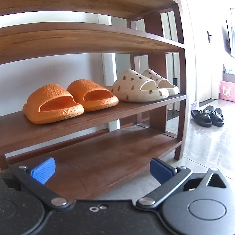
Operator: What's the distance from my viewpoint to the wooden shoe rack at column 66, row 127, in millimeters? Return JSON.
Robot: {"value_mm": 246}
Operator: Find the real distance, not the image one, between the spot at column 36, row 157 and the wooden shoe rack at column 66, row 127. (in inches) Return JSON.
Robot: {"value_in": 12.9}
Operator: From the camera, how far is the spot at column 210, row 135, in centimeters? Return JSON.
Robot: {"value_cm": 81.0}
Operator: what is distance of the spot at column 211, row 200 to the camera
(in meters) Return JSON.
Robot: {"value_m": 0.055}
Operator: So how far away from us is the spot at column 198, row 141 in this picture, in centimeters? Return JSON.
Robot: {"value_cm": 74.9}
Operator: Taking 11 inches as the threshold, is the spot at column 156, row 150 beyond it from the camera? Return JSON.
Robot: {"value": true}
